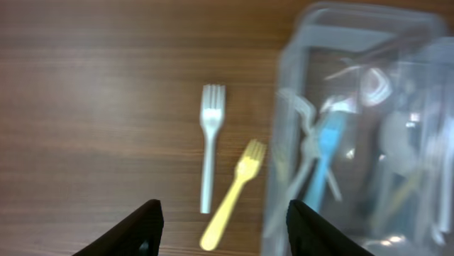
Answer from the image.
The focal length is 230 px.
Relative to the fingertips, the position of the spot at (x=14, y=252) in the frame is lower.
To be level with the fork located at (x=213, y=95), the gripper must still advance 0.211 meters.
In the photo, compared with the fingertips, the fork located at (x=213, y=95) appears higher.
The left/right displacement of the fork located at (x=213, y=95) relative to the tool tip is 0.017 meters left.
